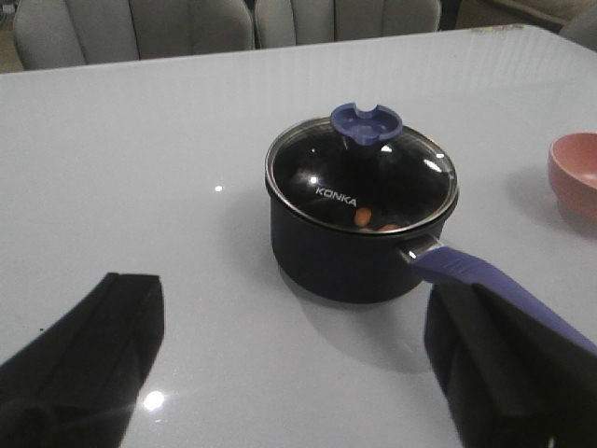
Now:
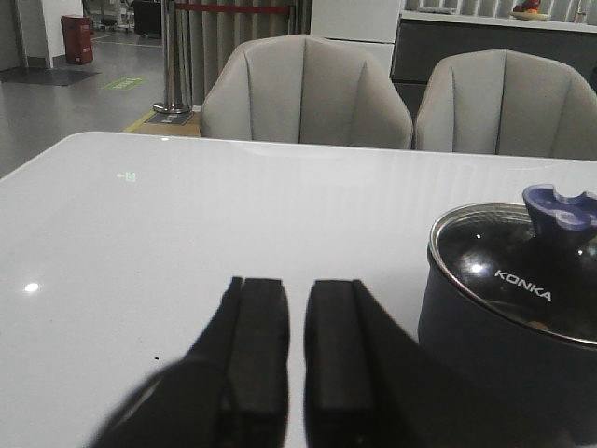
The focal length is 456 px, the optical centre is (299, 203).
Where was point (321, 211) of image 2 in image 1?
[173, 138]
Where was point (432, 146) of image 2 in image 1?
[275, 33]
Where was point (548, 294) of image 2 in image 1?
[353, 200]
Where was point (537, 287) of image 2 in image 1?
[346, 197]
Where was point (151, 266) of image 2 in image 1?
[9, 238]
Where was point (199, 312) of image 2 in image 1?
[72, 272]
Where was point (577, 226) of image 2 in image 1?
[371, 140]
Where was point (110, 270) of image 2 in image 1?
out of view
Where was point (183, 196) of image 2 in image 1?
[21, 150]
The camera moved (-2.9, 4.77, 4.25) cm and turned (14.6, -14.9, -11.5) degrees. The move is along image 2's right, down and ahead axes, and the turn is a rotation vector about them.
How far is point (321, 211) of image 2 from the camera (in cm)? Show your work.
Match in image 1: (173, 138)
Lens distortion: small
Corrected for the turn = (173, 138) rotated by (-14.6, 14.9, 11.5) degrees = (298, 244)
Parallax in y = 244 - 211 = 33 px
Pixels from centre = 244 - 203 = 41 px
Depth = (focal length * move down - pixels from centre * move ahead) / parallax = (456 * 4.77 - 41 * 4.25) / 33 = (2175.12 - 174.25) / 33 = 2000.87 / 33 = 60.6 cm
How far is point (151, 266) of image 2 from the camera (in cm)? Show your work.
Match in image 1: (9, 238)
Lens distortion: small
Corrected for the turn = (9, 238) rotated by (-14.6, 14.9, 11.5) degrees = (136, 304)
Parallax in y = 304 - 266 = 38 px
Pixels from centre = 304 - 203 = 101 px
Depth = (focal length * move down - pixels from centre * move ahead) / parallax = (456 * 4.77 - 101 * 4.25) / 38 = (2175.12 - 429.25) / 38 = 1745.87 / 38 = 45.9 cm
